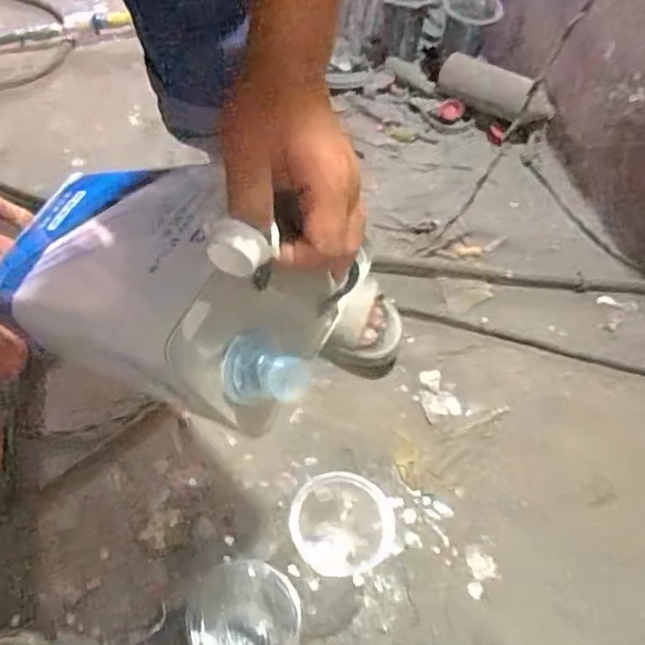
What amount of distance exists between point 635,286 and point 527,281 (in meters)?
0.155

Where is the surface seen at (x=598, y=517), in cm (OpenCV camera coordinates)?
(30.4, 22.0, 71.4)

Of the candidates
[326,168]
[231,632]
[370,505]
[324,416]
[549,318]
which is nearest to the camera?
[326,168]

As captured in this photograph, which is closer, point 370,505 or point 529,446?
point 370,505

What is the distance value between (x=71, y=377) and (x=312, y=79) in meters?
0.494

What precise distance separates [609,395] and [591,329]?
0.093 metres

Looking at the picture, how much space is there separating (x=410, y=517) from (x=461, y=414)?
14.9 cm

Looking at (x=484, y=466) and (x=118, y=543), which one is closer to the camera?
(x=118, y=543)

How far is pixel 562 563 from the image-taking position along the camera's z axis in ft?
2.191

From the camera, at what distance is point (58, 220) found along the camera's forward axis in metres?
0.532

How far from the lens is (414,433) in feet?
2.391

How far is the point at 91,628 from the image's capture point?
574mm

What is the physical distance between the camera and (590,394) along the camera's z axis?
801 millimetres

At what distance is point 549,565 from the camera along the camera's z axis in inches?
26.06

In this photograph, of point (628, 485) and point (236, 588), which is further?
point (628, 485)

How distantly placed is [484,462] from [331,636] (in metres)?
0.261

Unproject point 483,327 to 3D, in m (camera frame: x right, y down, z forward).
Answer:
(0.205, 0.009, 0.830)

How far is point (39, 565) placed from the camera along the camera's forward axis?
59.9cm

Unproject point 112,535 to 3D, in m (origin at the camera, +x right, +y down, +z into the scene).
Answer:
(-0.218, 0.222, 0.626)

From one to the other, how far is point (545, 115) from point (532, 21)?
0.484ft

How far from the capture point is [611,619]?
2.092 feet

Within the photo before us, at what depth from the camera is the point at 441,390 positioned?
769 mm

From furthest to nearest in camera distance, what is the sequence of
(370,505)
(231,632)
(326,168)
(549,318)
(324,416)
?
1. (549,318)
2. (324,416)
3. (370,505)
4. (231,632)
5. (326,168)
